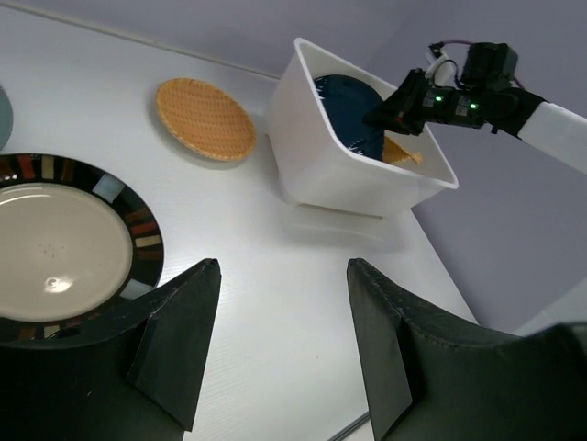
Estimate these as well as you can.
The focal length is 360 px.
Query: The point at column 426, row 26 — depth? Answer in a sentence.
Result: The camera's distance to the point at column 426, row 26 comes out to 836 mm.
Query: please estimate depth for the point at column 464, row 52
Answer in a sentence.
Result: The camera is separated from the point at column 464, row 52 by 778 mm.
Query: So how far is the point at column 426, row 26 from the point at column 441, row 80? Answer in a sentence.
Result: A straight line from the point at column 426, row 26 to the point at column 441, row 80 would be 325 mm long.
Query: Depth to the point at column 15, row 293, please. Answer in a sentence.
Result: In camera coordinates, the point at column 15, row 293 has a depth of 328 mm.
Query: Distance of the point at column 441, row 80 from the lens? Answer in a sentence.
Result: In camera coordinates, the point at column 441, row 80 has a depth of 606 mm.
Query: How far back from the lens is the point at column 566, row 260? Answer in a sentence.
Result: In camera coordinates, the point at column 566, row 260 has a depth of 677 mm.
